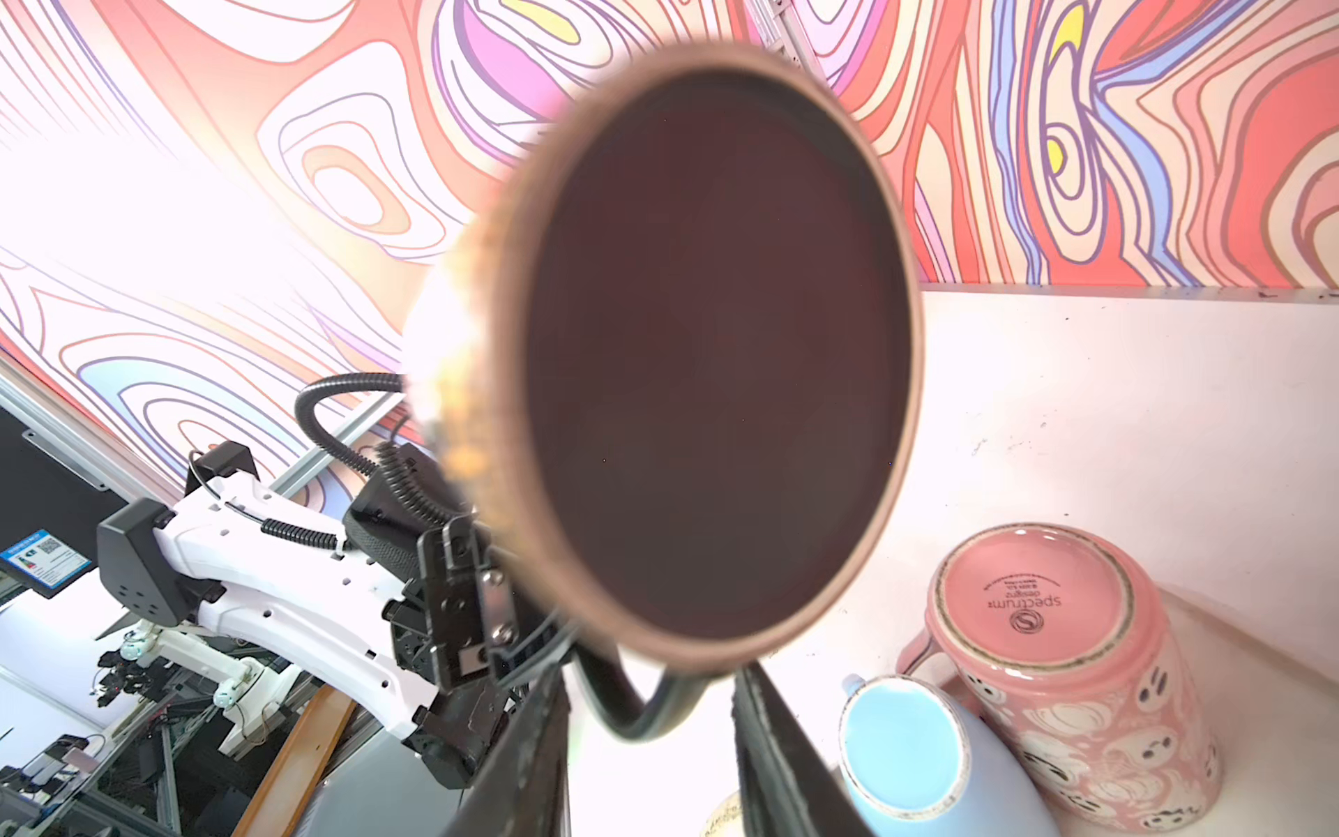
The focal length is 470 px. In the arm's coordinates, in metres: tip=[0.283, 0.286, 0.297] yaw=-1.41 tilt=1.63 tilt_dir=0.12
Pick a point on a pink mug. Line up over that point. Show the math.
Pink mug: at (1043, 614)
Going straight down, the gripper lands: below the picture
Gap right in the picture ~ 0.108 m
Gap up in the picture ~ 0.091 m
Picture right, in the arm's axes = (cos(yaw), sin(yaw)) = (cos(-1.41), sin(-1.41)) = (0.160, -0.987)
Picture up, in the arm's axes = (-sin(yaw), cos(yaw)) = (0.987, 0.160)
Move = gap right * picture right + gap up * picture up = 0.108 * (0.160, -0.987) + 0.091 * (0.987, 0.160) = (0.107, -0.092) m
Target = tip + move = (0.283, 0.286) + (0.107, -0.092) = (0.390, 0.194) m
Length of the move = sqrt(0.107**2 + (-0.092)**2) = 0.141 m
Lined up already (within 0.02 m)? 0.141 >= 0.02, so no
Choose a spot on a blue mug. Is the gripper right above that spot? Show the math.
Blue mug: at (932, 774)
Going straight down, the gripper lands: below the picture
Gap right in the picture ~ 0.032 m
Gap up in the picture ~ 0.061 m
Picture right, in the arm's axes = (cos(yaw), sin(yaw)) = (cos(-1.41), sin(-1.41)) = (0.160, -0.987)
Picture up, in the arm's axes = (-sin(yaw), cos(yaw)) = (0.987, 0.160)
Move = gap right * picture right + gap up * picture up = 0.032 * (0.160, -0.987) + 0.061 * (0.987, 0.160) = (0.065, -0.022) m
Target = tip + move = (0.283, 0.286) + (0.065, -0.022) = (0.348, 0.264) m
Length of the move = sqrt(0.065**2 + (-0.022)**2) = 0.069 m
Lined up (within 0.02 m)? 0.069 >= 0.02, so no
